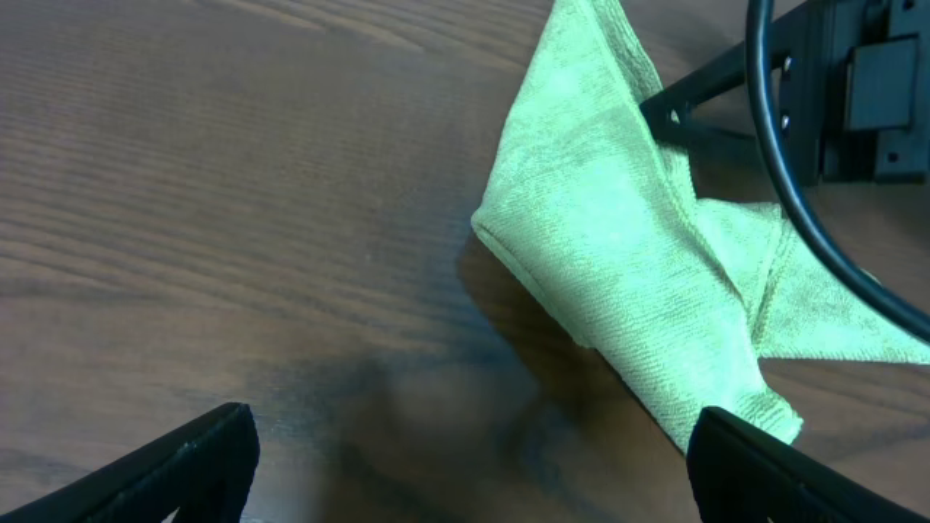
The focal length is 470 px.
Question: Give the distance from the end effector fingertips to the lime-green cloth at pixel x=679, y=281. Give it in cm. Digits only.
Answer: 11.9

